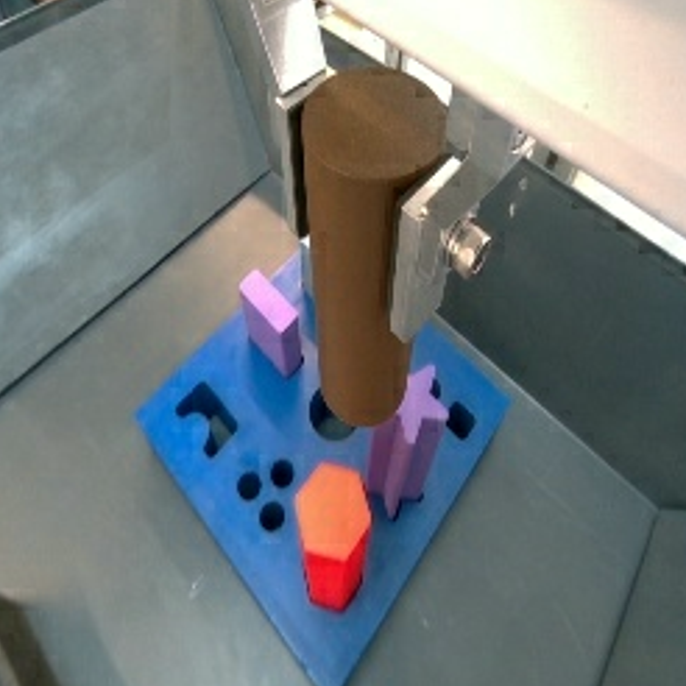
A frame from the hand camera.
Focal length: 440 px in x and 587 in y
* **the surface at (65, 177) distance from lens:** 44 cm
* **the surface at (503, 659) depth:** 33 cm
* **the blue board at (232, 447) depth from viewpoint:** 35 cm
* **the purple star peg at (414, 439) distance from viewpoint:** 25 cm
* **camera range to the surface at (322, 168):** 11 cm
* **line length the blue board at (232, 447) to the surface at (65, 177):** 29 cm
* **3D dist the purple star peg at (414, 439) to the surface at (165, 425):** 22 cm
